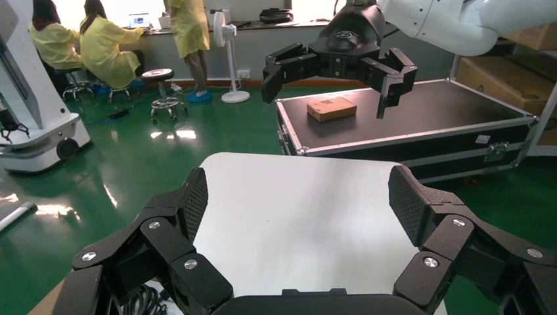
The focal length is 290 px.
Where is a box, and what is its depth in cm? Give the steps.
Position in the image: (328, 109)
Endpoints: (309, 113), (353, 104)
Size in the image = √((353 - 309)² + (113 - 104)²) = 45 px
Real size ≈ 26.0 cm
Depth = focal length · real size / size in the image = 290 · 26.0 / 45 = 167.6 cm
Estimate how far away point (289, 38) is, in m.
3.461
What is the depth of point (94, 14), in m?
3.152
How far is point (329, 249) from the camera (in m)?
0.545
